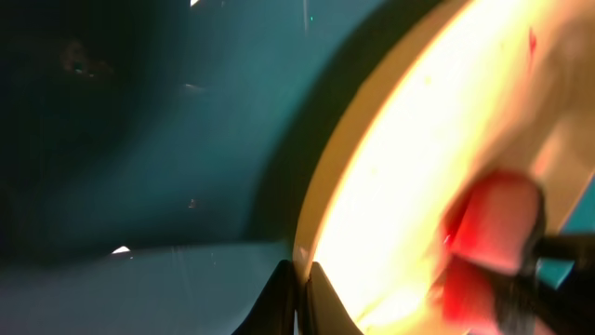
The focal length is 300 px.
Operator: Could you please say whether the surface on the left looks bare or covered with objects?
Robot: Mostly bare, with a few small specks
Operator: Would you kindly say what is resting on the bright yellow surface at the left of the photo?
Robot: That surface is dark teal, not yellow.
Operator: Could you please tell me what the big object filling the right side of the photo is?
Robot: It looks like a pale, smooth dish or plate with a curved rim.
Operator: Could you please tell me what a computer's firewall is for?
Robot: Blocking unwanted network traffic
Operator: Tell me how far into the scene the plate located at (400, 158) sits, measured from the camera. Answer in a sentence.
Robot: The plate located at (400, 158) sits about 4.6 inches away.
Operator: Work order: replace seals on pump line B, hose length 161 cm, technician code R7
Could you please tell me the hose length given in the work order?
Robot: The hose length given in the work order is 161 cm.
